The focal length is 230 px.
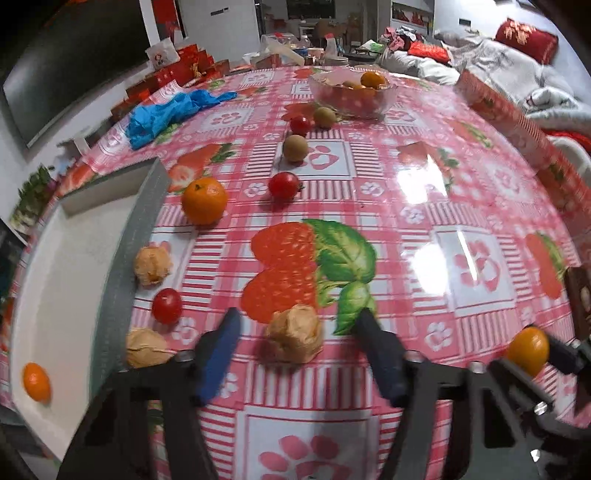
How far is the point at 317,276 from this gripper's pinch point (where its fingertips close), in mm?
26

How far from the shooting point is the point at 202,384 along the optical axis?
0.06 metres

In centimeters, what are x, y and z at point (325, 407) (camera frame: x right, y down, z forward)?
(1.5, 8.1, 9.9)

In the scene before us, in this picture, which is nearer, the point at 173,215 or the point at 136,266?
the point at 136,266

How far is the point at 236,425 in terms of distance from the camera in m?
0.09

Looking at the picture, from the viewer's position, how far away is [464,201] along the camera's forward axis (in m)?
0.17

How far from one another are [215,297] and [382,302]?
10.3cm

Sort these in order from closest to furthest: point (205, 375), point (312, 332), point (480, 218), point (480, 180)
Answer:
point (205, 375) < point (312, 332) < point (480, 218) < point (480, 180)

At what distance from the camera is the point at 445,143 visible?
22.4cm

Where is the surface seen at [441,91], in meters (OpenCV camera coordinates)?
(0.349, -0.389, 0.364)

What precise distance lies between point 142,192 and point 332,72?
315 millimetres

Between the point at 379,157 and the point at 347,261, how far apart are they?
0.13 meters

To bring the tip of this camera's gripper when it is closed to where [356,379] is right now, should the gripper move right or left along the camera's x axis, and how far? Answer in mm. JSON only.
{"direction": "right", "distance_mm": 32}

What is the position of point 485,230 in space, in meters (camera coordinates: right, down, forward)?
(0.164, -0.019, 0.149)

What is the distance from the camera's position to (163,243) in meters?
0.17

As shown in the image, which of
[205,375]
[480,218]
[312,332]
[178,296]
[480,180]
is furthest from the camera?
[480,180]

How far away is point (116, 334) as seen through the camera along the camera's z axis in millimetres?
110

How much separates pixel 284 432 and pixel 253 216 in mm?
148

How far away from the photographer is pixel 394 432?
0.09m

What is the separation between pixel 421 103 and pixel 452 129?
0.10 m

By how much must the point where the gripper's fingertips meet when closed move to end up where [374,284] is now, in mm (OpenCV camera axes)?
(48, -15, 4)

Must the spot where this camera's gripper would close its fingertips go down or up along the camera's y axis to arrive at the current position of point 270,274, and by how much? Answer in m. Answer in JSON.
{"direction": "up", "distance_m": 0.021}

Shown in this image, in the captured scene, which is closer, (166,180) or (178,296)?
(178,296)

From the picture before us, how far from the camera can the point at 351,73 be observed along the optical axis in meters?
0.27

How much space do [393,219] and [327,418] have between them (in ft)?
0.46

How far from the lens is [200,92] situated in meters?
0.32

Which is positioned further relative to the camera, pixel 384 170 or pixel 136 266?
pixel 384 170
